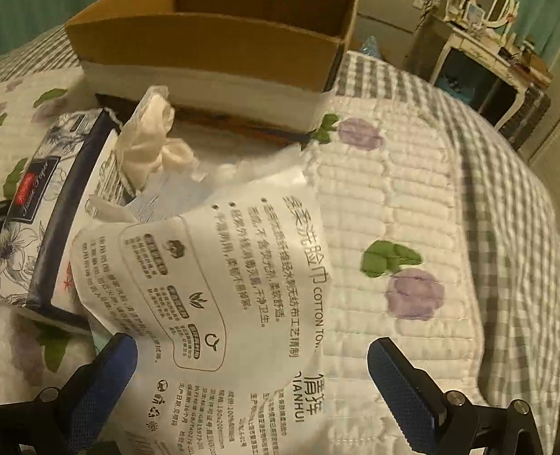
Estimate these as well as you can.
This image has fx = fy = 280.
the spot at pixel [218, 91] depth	7.1 inches
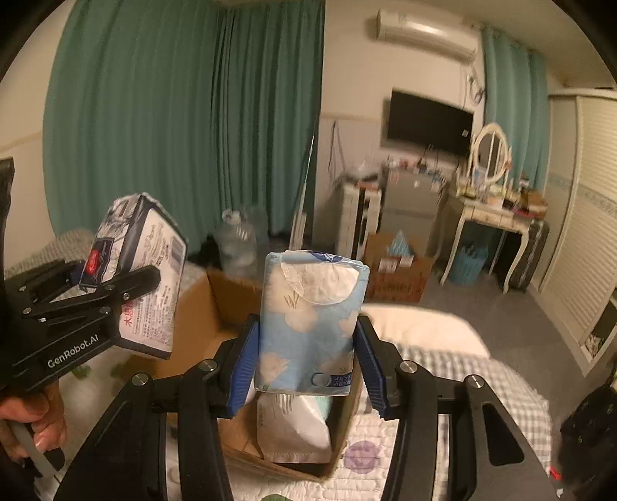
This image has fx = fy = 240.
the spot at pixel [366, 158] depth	68.2 inches
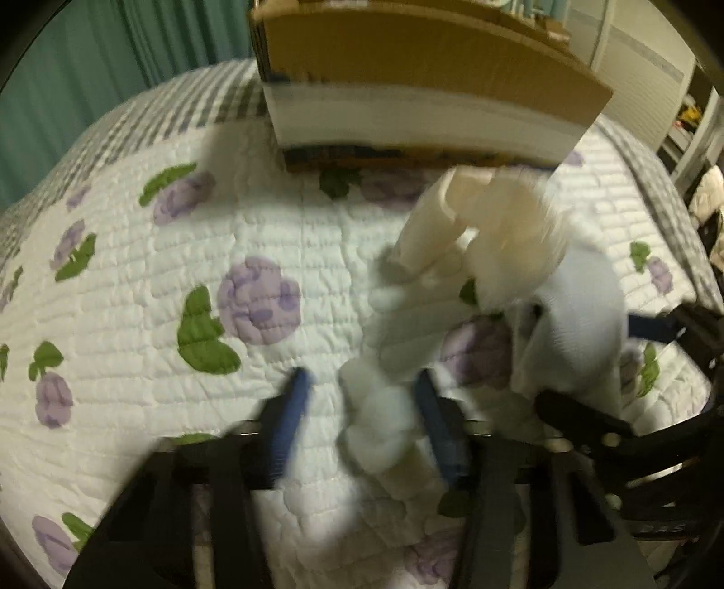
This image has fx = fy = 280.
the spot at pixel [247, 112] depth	7.0 inches
